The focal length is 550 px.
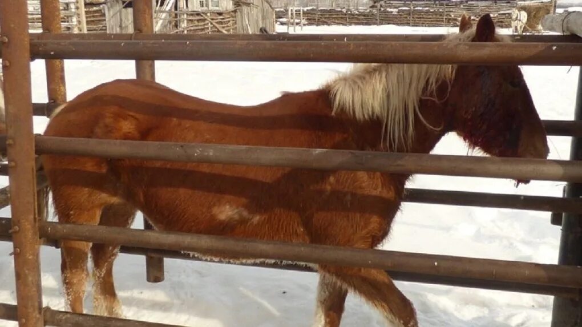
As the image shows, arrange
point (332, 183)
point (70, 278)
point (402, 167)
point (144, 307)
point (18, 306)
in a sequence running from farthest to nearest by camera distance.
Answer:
point (144, 307) → point (70, 278) → point (332, 183) → point (18, 306) → point (402, 167)

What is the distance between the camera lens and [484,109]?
2527 millimetres

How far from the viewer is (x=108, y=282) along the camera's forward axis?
12.0 feet

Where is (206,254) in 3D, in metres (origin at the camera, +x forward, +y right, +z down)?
(2.55, -0.39, 0.42)

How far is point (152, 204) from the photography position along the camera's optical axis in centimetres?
293

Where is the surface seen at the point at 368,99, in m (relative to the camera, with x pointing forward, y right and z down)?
(2.65, 0.38, -0.31)

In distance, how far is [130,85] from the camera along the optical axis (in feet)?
10.0

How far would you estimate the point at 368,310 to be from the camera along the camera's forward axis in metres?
3.88

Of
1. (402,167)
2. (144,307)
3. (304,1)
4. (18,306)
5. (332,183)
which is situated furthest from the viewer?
(304,1)

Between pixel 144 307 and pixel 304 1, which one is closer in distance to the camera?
pixel 144 307

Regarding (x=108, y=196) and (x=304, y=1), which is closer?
(x=108, y=196)

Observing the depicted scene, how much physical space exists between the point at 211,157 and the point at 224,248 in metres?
0.35

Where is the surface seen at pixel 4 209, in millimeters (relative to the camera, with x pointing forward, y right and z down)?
(6105, -3193, 516)

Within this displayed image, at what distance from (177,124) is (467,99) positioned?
1444 millimetres

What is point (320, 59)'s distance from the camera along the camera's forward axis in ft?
6.17

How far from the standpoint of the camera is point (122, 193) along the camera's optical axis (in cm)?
299

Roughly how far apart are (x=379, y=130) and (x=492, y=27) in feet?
2.28

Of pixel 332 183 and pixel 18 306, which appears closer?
pixel 18 306

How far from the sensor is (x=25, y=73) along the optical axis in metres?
2.10

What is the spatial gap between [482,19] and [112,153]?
1.63m

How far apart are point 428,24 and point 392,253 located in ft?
99.2

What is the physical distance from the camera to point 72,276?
3.12 metres

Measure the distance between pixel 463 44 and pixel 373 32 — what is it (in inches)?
876
